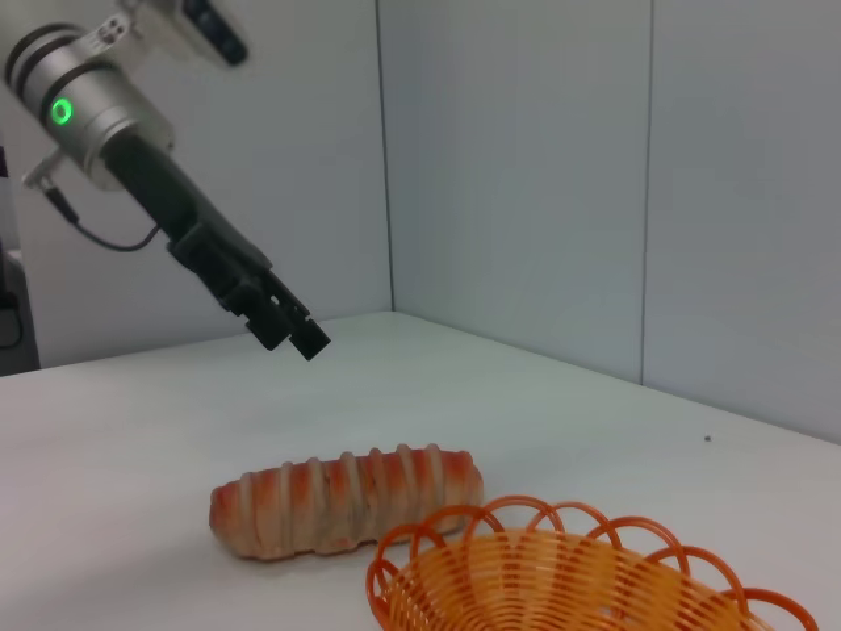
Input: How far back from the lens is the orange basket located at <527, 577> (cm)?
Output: Estimated at 34.3 centimeters.
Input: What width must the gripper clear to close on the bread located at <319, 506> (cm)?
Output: 4.6 centimeters
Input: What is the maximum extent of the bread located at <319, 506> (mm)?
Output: Probably 143 millimeters.
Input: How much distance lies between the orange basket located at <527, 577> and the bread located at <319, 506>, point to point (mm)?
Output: Straight line: 114 millimeters.
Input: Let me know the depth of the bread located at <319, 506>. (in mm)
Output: Estimated at 401 millimeters.
